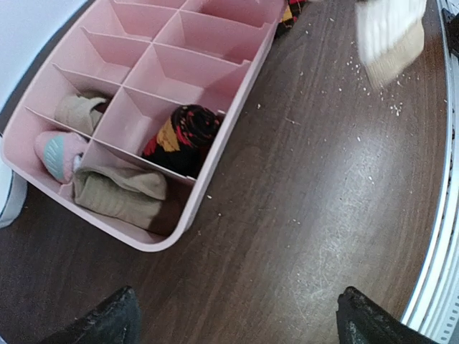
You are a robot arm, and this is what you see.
Which side edge of the frame is the pink tray at pixel <160, 55> farthest from: left or right? Right.
Which direction, right or left, would a camera pan that heads away from the pink tray at pixel <160, 55>? Right.
